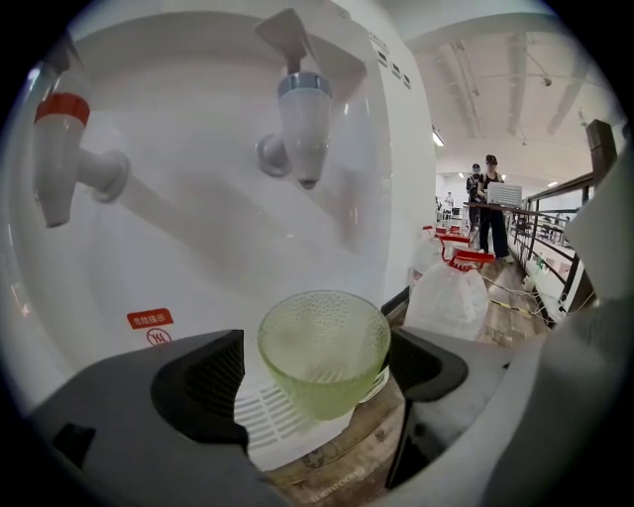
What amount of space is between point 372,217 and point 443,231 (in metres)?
0.552

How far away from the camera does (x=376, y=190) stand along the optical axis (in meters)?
0.531

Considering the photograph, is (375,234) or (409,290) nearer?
(375,234)

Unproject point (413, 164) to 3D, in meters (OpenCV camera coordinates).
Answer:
(0.538, -0.501, 0.679)

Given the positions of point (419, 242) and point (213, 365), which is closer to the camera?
point (213, 365)

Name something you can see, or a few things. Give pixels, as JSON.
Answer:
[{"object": "blue-capped tap", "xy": [300, 124]}, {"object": "pale green dimpled glass cup", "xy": [322, 346]}, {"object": "red-capped tap", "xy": [61, 153]}]

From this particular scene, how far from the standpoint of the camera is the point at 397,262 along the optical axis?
2.451 feet

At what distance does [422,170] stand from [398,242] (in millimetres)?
521

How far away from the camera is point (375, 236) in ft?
1.896

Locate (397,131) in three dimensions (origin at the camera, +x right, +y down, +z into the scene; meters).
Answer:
(0.394, -0.604, 0.557)

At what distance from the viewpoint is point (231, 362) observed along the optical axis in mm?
66

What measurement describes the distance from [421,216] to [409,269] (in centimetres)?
35.2

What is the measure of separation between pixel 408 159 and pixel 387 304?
31.38 inches

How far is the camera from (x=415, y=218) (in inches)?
30.76

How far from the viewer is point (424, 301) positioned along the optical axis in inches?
14.77

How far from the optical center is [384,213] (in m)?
0.588

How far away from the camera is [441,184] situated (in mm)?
4709

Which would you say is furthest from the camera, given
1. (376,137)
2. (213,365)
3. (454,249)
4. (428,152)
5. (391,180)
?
(428,152)
